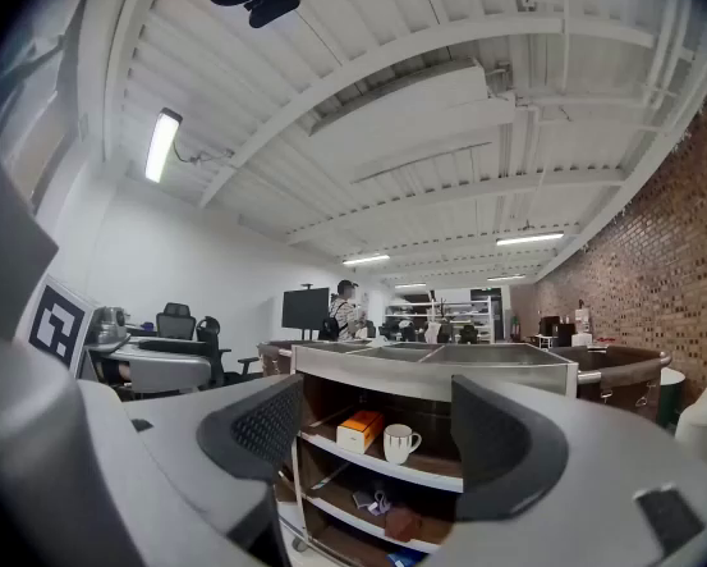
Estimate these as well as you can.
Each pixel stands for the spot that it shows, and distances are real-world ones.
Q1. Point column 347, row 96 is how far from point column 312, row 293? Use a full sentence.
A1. Point column 312, row 293 and point column 347, row 96 sit about 114 in from each other.

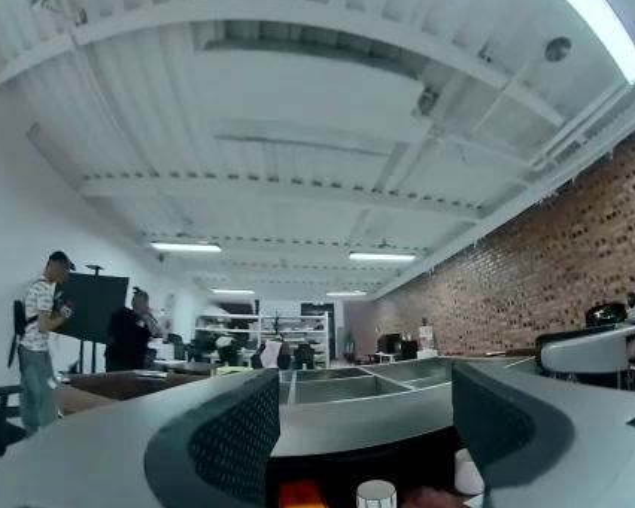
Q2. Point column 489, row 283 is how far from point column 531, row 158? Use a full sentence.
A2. Point column 531, row 158 and point column 489, row 283 sit about 76 in from each other.

